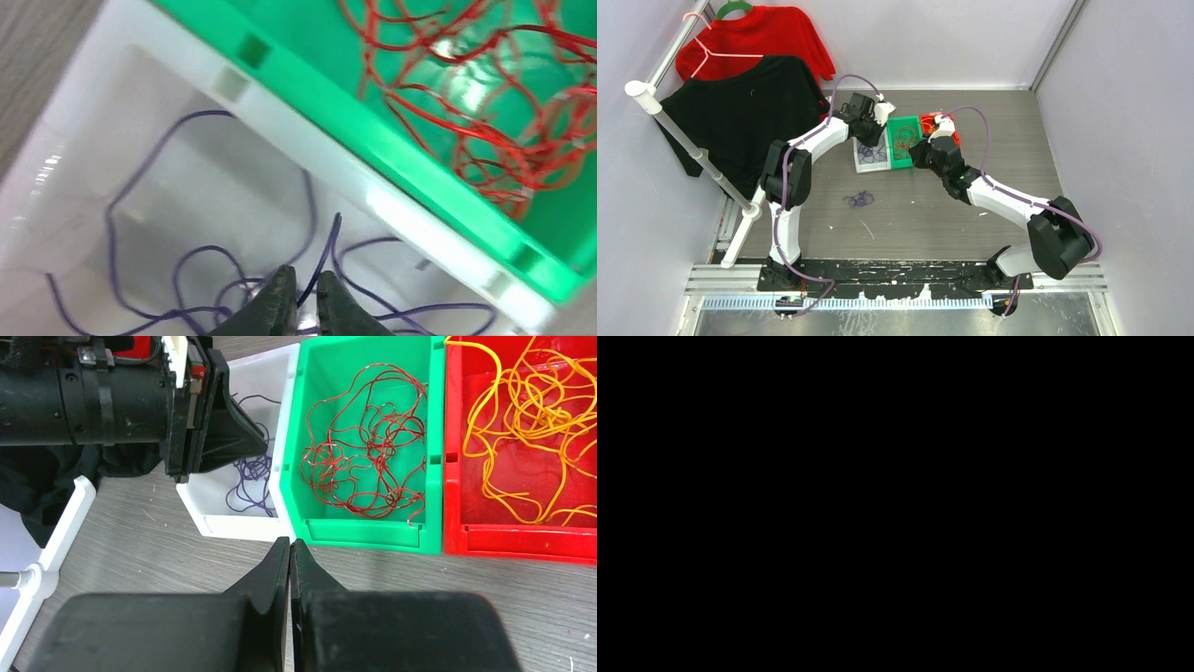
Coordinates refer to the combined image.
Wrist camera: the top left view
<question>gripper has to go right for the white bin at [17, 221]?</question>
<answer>No.</answer>
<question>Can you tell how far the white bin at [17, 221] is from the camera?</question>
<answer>4.6 inches.</answer>
